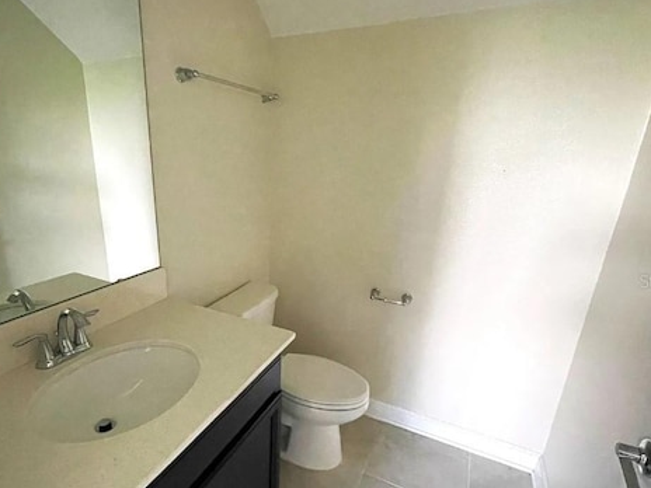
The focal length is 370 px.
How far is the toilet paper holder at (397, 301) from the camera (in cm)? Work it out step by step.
Edge pixels: (369, 294), (413, 301)
True size ~ 22.5 cm
Size in the image = sqrt((413 - 369)**2 + (301 - 294)**2) = 45 px
Distance from the camera = focal length * true size / size in the image = 370 * 22.5 / 45 = 185.0 cm
